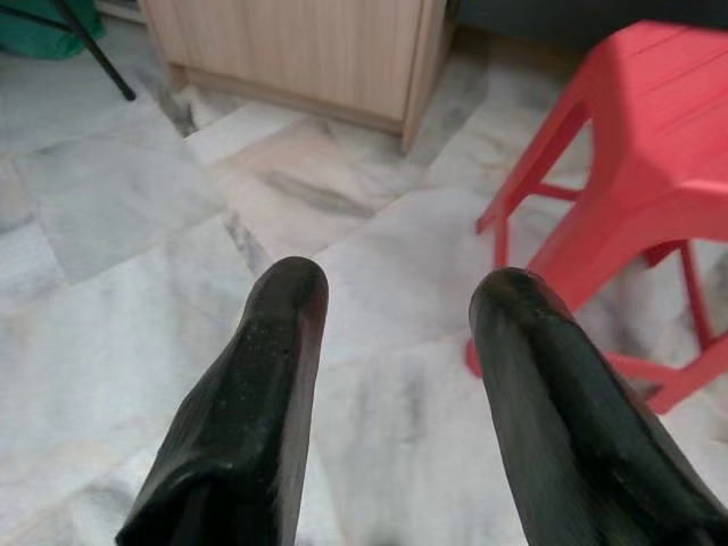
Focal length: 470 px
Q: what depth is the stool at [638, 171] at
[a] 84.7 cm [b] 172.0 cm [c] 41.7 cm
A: c
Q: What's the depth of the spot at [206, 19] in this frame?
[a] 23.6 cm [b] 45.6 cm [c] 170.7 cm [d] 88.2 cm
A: d
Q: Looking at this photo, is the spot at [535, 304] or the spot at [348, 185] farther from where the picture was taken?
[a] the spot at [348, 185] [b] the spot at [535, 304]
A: a
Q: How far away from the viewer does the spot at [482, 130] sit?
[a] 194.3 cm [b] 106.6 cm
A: b
